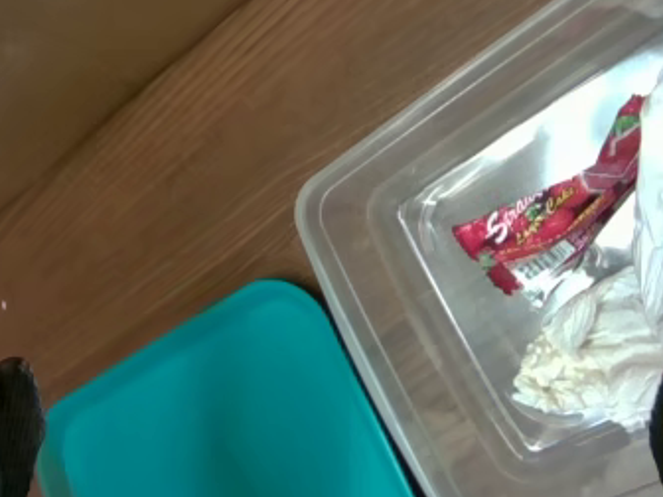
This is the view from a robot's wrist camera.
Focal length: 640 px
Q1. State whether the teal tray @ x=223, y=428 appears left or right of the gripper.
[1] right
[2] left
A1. 2

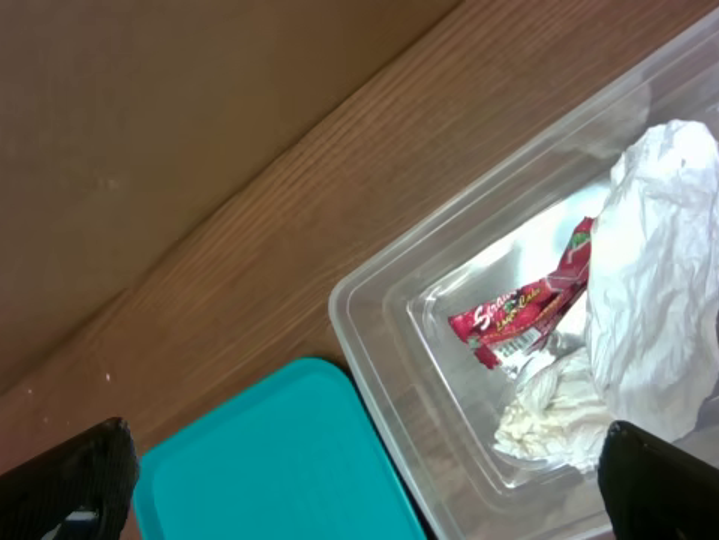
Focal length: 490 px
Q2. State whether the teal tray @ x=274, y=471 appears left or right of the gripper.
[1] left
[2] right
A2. 1

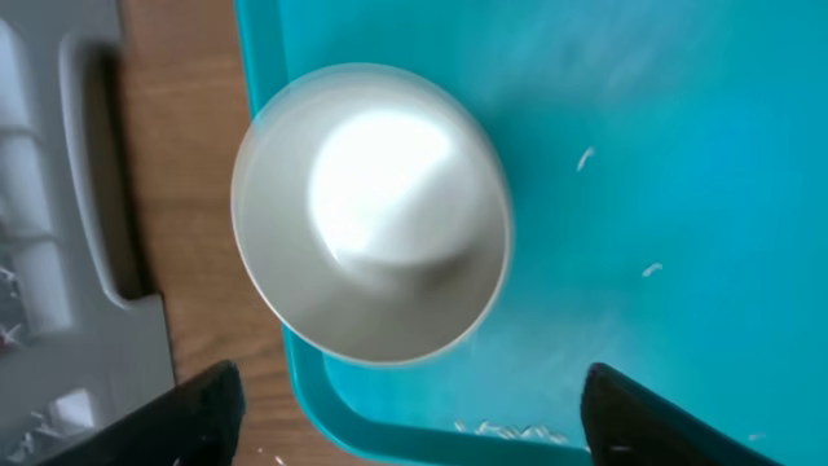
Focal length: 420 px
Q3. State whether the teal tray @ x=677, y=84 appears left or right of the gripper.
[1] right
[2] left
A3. 1

